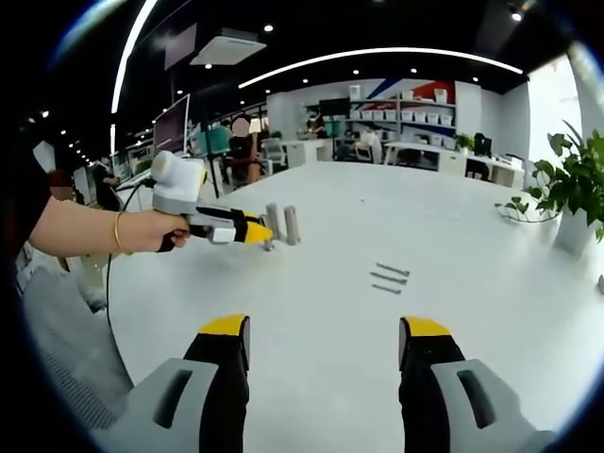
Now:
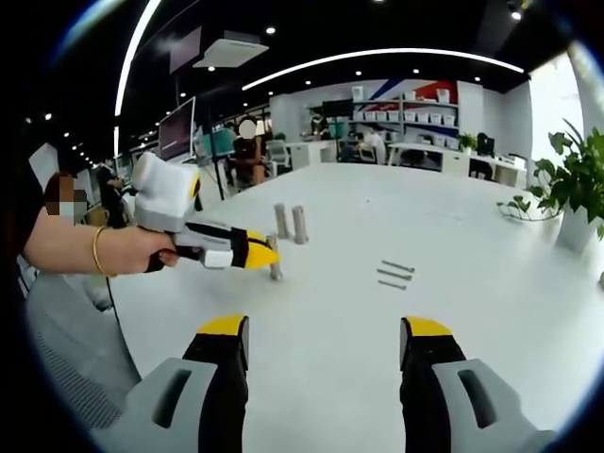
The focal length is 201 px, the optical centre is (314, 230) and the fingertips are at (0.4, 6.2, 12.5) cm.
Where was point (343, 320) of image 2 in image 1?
[335, 325]
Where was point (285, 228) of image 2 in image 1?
[277, 229]
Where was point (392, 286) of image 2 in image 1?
[387, 290]
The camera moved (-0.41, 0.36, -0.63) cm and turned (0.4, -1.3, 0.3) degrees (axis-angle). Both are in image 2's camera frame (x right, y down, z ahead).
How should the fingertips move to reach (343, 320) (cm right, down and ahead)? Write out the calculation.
Match in image 1: (335, 325)
Lens distortion: small
Corrected for the turn = (335, 325) rotated by (-0.4, 1.3, -0.3) degrees = (340, 327)
Shift in y = 327 - 320 = 7 px, too small to triangulate
Depth by eye ≈ 20.3 cm
Right of the camera ≈ 3.1 cm
Down from the camera ≈ 9.9 cm
Offset = (right, down, depth) - fingertips = (3.1, 9.9, 20.3) - (0.4, 6.2, 12.5) = (2.7, 3.7, 7.8) cm
Would closing now pinch that exact spot? no
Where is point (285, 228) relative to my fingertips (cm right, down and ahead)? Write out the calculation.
Match in image 1: (277, 229)
Lens distortion: small
Corrected for the turn = (277, 229) rotated by (-0.4, 1.3, -0.3) degrees = (282, 231)
Shift in x = 282 - 285 = -3 px, too small to triangulate
Depth by eye ≈ 37.3 cm
Right of the camera = (x - centre x) × depth / focal length = (285 - 314) × 37.3 / 201 = -5.4 cm
Down from the camera = (y - centre y) × depth / focal length = (228 - 230) × 37.3 / 201 = -0.4 cm
Offset = (right, down, depth) - fingertips = (-5.4, -0.4, 37.3) - (0.4, 6.2, 12.5) = (-5.8, -6.6, 24.8) cm
Would closing now pinch that exact spot? no
